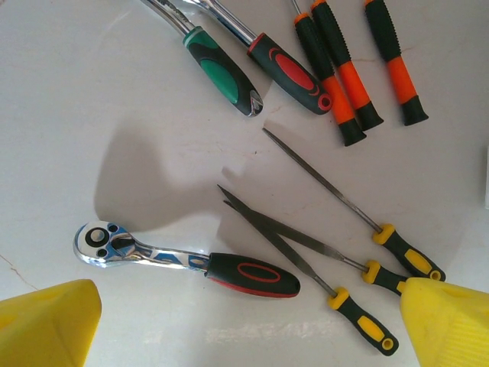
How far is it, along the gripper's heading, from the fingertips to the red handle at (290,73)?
5 in

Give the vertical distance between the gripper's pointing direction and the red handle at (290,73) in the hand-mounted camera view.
Up: 2 in

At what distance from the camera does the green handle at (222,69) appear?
7 in

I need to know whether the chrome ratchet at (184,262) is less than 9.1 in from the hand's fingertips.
Yes

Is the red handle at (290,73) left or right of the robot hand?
Right

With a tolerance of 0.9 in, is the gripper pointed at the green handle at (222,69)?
No

